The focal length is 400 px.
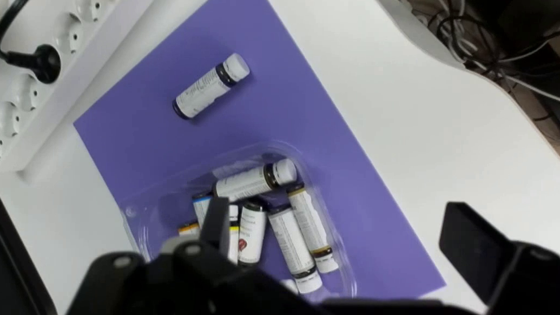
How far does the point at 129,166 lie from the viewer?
425 millimetres

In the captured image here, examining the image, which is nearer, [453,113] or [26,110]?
[453,113]

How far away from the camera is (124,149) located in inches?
16.73

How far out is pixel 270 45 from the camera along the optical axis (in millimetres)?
360

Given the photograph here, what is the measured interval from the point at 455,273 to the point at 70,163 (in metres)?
0.416

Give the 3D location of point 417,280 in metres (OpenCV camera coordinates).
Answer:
(0.115, 0.104, 0.336)

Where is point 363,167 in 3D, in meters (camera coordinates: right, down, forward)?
(0.071, 0.009, 0.342)

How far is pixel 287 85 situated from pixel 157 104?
0.141 m

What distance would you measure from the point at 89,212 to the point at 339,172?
296 millimetres

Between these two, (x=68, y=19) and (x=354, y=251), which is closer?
(x=354, y=251)

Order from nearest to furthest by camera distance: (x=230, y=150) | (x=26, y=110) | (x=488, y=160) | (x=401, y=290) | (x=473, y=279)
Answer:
(x=473, y=279)
(x=488, y=160)
(x=401, y=290)
(x=230, y=150)
(x=26, y=110)

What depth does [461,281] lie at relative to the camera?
32.6 cm

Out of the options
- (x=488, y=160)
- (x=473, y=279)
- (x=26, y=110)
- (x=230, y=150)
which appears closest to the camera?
(x=473, y=279)

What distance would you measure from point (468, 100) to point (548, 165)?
73mm

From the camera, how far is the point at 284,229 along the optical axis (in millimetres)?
346

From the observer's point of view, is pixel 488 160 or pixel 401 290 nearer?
pixel 488 160

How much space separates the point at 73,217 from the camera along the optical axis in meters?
0.461

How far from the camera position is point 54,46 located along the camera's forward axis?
395 millimetres

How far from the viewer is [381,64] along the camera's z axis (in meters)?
0.331

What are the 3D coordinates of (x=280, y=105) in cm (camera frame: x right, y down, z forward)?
(0.0, -4.7, 36.1)

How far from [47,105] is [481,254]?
0.430m

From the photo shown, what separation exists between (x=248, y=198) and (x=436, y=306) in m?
0.276

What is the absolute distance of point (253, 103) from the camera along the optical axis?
370 millimetres
